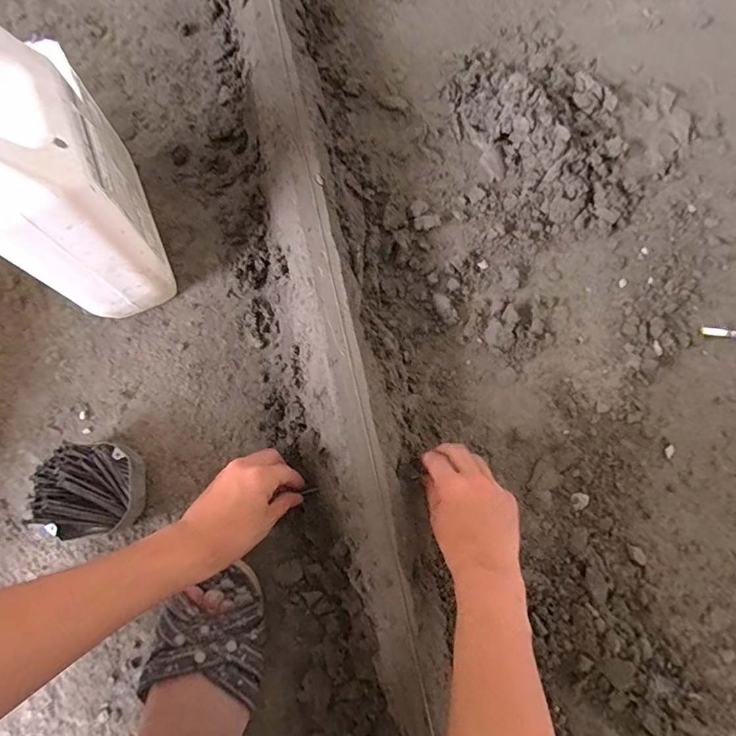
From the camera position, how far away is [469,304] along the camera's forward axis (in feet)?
1.771

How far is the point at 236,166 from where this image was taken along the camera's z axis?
1.866 ft

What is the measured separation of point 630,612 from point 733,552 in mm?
137

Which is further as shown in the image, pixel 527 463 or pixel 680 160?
pixel 680 160

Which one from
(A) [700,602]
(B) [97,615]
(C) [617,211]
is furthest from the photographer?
(C) [617,211]

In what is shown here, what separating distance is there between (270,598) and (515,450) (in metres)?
0.307

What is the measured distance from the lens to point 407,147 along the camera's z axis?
591 mm

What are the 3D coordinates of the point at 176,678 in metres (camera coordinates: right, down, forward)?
(-0.173, 0.280, 0.403)

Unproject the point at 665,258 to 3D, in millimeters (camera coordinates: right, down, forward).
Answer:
(372, -137, 560)

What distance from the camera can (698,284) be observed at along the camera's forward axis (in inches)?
21.79

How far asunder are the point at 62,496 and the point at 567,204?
0.653 meters

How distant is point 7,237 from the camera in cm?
33.7

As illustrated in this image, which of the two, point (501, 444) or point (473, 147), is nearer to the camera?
point (501, 444)

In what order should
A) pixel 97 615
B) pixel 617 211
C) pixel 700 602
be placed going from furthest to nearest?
pixel 617 211 > pixel 700 602 > pixel 97 615

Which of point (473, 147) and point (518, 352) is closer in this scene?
point (518, 352)

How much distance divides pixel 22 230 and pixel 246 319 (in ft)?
0.756

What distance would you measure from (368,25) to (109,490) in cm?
68.4

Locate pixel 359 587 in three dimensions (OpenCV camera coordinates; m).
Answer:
(-0.008, 0.206, 0.419)

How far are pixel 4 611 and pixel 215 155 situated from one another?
0.524 meters

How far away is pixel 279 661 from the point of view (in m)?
0.452

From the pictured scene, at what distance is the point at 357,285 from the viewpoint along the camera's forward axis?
48.3 centimetres

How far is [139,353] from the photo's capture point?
0.520 m

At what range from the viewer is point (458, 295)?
0.542m
